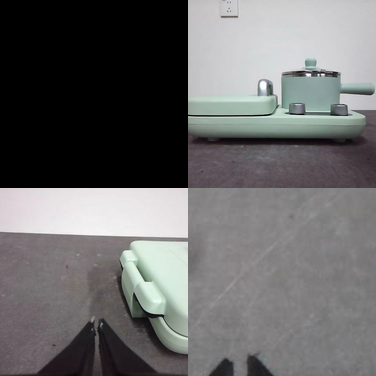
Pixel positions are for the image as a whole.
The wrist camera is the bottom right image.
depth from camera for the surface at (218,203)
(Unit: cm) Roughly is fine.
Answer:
Approx. 47 centimetres
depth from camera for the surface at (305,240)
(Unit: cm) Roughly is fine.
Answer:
Approx. 42 centimetres
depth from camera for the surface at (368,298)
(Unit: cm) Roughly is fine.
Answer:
Approx. 35 centimetres
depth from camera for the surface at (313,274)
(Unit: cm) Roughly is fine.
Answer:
Approx. 37 centimetres
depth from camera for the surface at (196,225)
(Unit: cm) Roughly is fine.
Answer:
Approx. 43 centimetres
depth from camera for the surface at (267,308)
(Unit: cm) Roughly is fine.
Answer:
Approx. 33 centimetres
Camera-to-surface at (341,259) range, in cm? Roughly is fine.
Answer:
Approx. 39 centimetres
